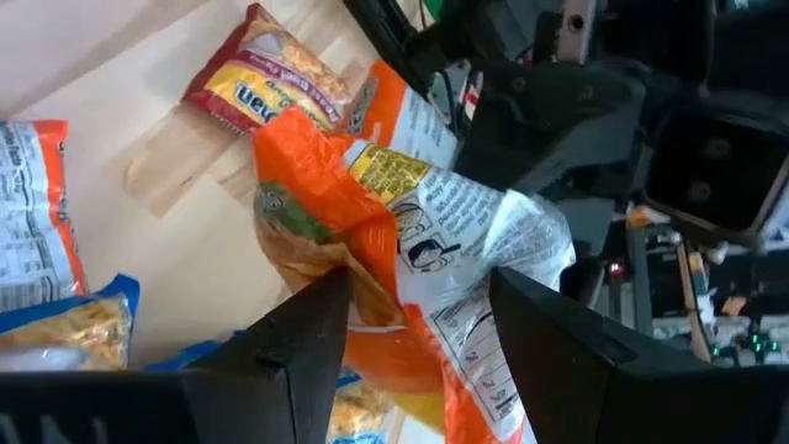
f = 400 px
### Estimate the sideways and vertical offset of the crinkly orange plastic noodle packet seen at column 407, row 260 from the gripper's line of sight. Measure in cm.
0.7 cm to the left; 1.3 cm up

